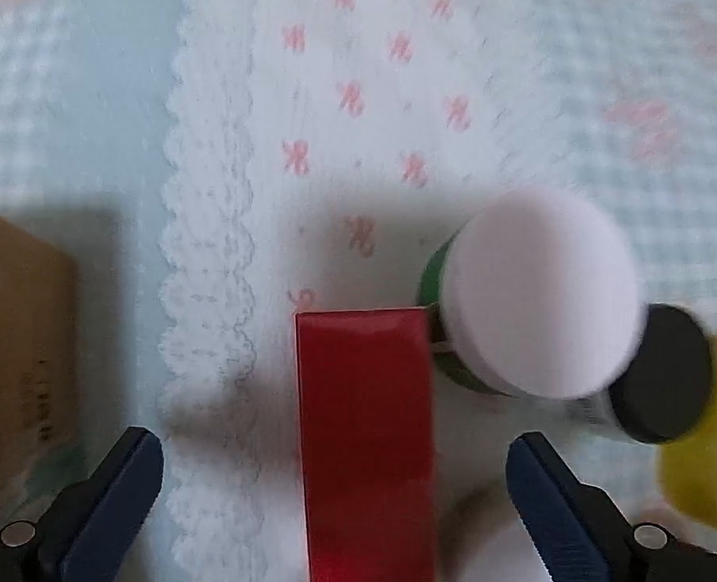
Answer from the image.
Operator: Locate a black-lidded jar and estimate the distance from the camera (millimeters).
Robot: x=658, y=376, 135 mm
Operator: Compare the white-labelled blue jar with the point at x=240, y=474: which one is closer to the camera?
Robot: This photo doesn't show any white-labelled blue jar.
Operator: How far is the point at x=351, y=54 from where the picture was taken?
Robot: around 186 mm
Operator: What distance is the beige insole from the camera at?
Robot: This image doesn't seem to have a beige insole in it.
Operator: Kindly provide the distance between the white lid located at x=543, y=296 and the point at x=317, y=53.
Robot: around 133 mm
